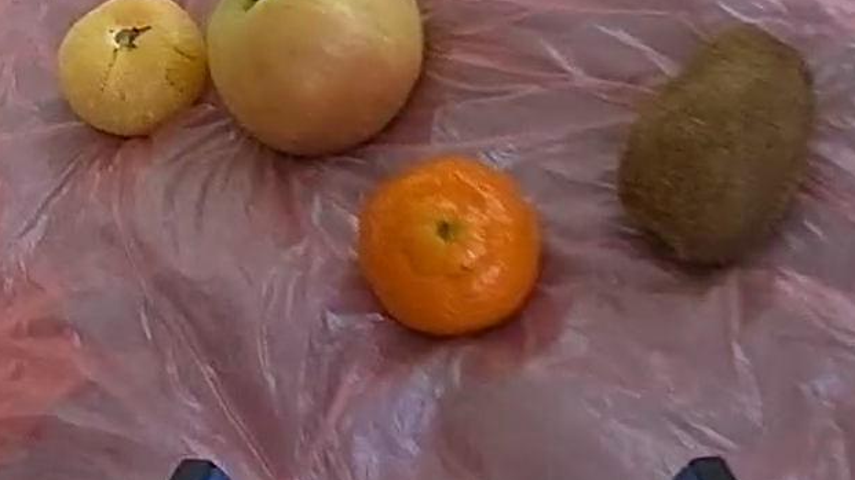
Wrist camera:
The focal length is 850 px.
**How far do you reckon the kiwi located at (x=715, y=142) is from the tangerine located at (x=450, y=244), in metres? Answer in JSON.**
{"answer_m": 0.070}

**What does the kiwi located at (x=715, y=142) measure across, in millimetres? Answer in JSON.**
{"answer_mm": 48}

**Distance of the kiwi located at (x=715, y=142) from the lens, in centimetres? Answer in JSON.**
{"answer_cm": 20.3}

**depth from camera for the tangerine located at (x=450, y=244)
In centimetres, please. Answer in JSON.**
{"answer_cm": 20.2}

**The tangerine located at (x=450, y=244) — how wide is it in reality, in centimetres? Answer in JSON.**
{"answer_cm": 4.6}

